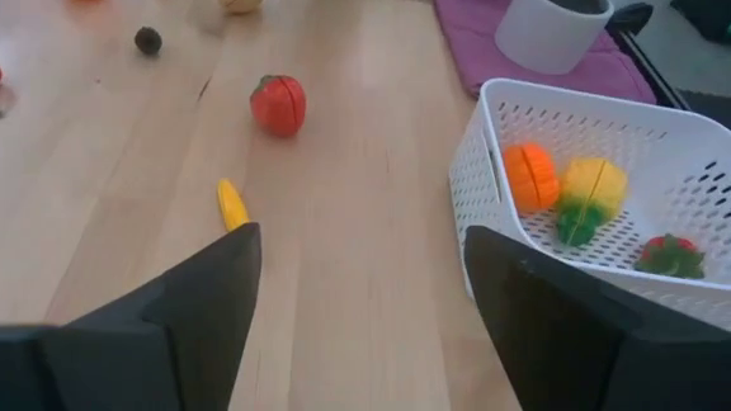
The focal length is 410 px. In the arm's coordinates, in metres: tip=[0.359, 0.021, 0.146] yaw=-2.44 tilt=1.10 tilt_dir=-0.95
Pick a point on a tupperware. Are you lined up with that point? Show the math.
Tupperware: at (507, 244)
Spot straight below the gripper: (298, 406)
Error right in the picture ≈ 0.028 m
Error up in the picture ≈ -0.008 m, after correcting for the viewing angle (in raw pixels, the point is above the landing spot)
Picture right, in the arm's axes = (cos(yaw), sin(yaw)) = (cos(-2.44), sin(-2.44)) = (-0.764, -0.645)
Picture up, in the arm's axes = (-sin(yaw), cos(yaw)) = (0.645, -0.764)
Move = error right × picture right + error up × picture up = 0.028 × (-0.764, -0.645) + (-0.008) × (0.645, -0.764) = (-0.027, -0.012) m
New position = tip + move = (0.359, 0.021) + (-0.027, -0.012) = (0.332, 0.009) m
Distance to move = √((-0.027)² + (-0.012)²) = 0.030 m
Lined up (within 0.02 m)? 0.030 ≥ 0.02, so no
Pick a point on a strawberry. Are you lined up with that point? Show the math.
Strawberry: at (670, 256)
Spot straight below the gripper: (298, 406)
Error right in the picture ≈ 0.266 m
Error up in the picture ≈ 0.100 m
Picture right, in the arm's axes = (cos(yaw), sin(yaw)) = (cos(-2.44), sin(-2.44)) = (-0.764, -0.645)
Picture up, in the arm's axes = (-sin(yaw), cos(yaw)) = (0.645, -0.764)
Move = error right × picture right + error up × picture up = 0.266 × (-0.764, -0.645) + 0.100 × (0.645, -0.764) = (-0.139, -0.248) m
New position = tip + move = (0.359, 0.021) + (-0.139, -0.248) = (0.220, -0.227) m
Distance to move = √((-0.139)² + (-0.248)²) = 0.284 m
Lined up (within 0.02 m)? 0.284 ≥ 0.02, so no
